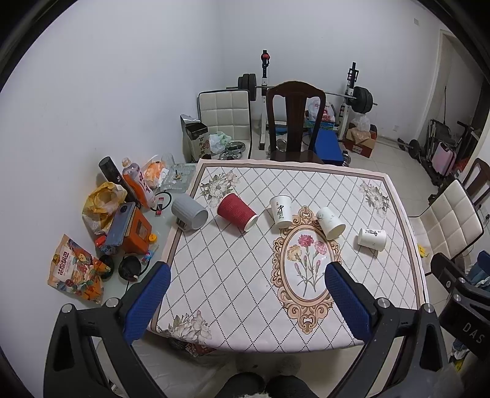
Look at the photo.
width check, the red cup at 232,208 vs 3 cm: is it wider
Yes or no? Yes
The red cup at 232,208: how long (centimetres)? In the real world, the longest dimension of the red cup at 232,208 is about 12.2 cm.
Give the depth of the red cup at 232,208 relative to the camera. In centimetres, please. The camera sees the red cup at 232,208 at a depth of 56.1 cm.
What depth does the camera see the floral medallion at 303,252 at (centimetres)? The floral medallion at 303,252 sits 53.7 cm from the camera.
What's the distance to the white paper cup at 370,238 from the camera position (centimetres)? The distance from the camera to the white paper cup at 370,238 is 48.7 cm.
